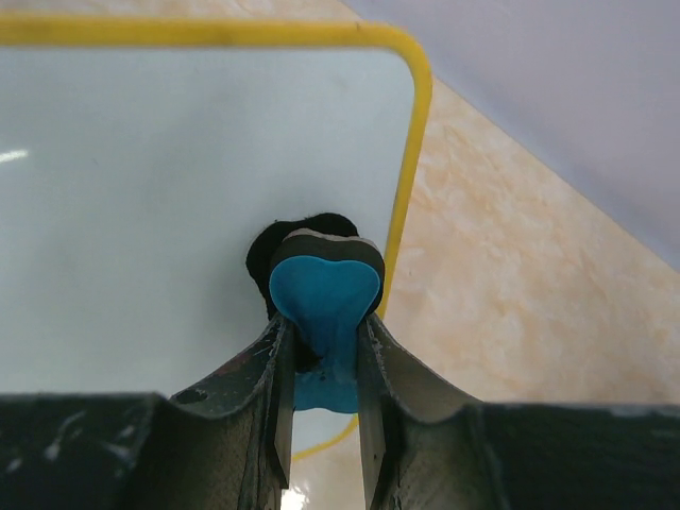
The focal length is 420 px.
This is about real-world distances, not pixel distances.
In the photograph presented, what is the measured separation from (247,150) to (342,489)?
21.7 centimetres

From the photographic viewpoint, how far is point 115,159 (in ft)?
0.364

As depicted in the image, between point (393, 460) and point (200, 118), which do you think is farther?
point (200, 118)

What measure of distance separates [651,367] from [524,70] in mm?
285

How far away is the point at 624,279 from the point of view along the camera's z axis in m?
0.387

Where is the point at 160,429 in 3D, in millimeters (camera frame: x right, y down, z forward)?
(-15, 15, 36)

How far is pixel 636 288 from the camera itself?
0.389m

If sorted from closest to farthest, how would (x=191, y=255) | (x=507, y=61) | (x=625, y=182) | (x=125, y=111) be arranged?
(x=125, y=111)
(x=191, y=255)
(x=507, y=61)
(x=625, y=182)

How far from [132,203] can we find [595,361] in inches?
14.62

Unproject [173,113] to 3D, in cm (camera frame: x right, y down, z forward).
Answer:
(-4.4, -3.8, 10.9)

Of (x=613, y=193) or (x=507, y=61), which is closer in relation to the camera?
(x=507, y=61)

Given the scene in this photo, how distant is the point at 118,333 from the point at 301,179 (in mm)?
82

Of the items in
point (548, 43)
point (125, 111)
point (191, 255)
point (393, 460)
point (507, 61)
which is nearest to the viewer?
point (393, 460)

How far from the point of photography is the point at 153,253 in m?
0.129

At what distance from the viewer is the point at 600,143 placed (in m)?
0.368

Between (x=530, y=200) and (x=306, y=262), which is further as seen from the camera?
(x=530, y=200)

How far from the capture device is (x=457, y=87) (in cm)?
38.0

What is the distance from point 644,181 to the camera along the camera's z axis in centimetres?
37.6

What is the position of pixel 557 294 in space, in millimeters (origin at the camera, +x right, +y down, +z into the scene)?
(185, 31, 353)

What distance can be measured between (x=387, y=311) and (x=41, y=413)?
268 mm

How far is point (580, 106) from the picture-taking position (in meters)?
0.351

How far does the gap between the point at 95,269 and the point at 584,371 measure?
36.1cm

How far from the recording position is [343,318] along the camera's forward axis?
0.403ft
